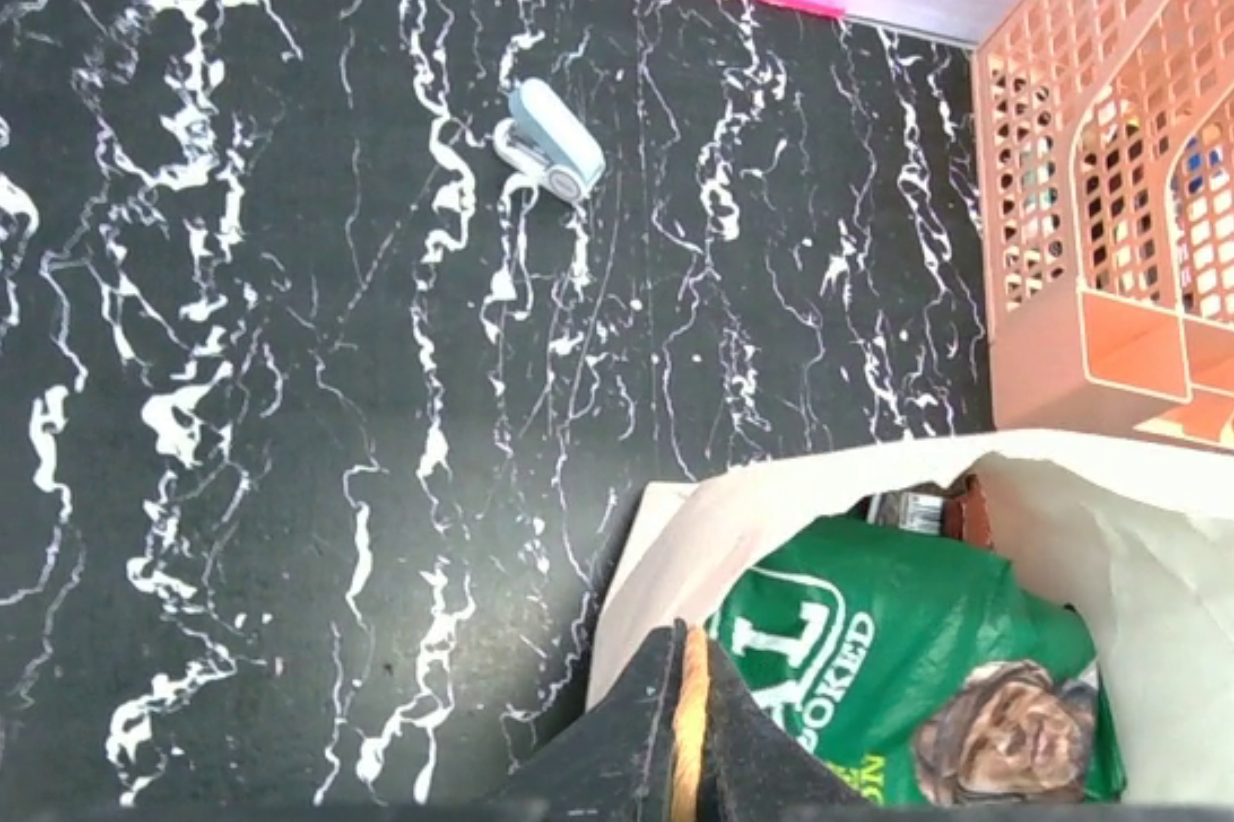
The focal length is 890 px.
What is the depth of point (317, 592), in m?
0.439
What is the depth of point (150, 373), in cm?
43.6
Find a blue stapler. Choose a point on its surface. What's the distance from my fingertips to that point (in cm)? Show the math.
Where the fingertips would meet: at (687, 651), depth ≈ 14.9 cm
Blue stapler: at (541, 138), depth ≈ 50.4 cm
Ahead = object depth - fingertip depth = 50.4 - 14.9 = 35.5 cm
Right of the fingertips ≈ -8.8 cm
Down from the fingertips ≈ -24.8 cm
Straight-line distance = sqrt(ahead^2 + right^2 + down^2) = sqrt(35.5^2 + (-8.8)^2 + (-24.8)^2) = 44.2 cm
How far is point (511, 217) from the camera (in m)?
0.523
